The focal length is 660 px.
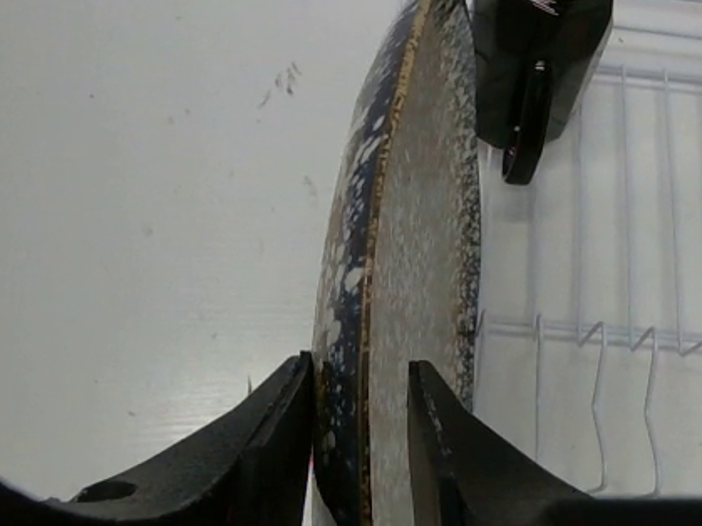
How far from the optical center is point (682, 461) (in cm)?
37.5

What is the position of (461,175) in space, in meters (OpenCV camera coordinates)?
(0.048, -0.038, 0.284)

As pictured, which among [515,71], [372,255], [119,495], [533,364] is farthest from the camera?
[533,364]

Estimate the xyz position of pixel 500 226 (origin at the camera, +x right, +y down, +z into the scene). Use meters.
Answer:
(0.098, -0.023, 0.427)

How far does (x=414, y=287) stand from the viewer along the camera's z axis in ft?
0.793

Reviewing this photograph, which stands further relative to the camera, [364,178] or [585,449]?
[585,449]

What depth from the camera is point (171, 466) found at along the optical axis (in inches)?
3.34

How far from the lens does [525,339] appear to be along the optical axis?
15.79 inches

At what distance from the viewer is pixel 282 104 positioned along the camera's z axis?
460 mm

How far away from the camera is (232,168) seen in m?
0.443

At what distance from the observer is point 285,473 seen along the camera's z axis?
4.21 inches

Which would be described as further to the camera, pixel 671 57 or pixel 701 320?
pixel 671 57

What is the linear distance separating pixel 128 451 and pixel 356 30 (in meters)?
0.322

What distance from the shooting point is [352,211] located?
0.133 meters

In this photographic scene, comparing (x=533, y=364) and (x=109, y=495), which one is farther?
(x=533, y=364)

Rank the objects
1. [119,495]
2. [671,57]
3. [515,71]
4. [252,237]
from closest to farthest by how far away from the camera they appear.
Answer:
[119,495]
[515,71]
[252,237]
[671,57]

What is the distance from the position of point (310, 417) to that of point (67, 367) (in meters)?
0.313

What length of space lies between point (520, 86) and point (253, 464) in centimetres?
32.4

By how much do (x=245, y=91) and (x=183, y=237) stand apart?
0.114m

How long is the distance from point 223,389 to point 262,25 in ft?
0.858

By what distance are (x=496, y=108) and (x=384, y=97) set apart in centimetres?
26.0

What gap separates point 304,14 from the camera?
0.486 meters

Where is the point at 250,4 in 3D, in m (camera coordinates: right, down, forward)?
(-0.072, -0.187, 0.489)
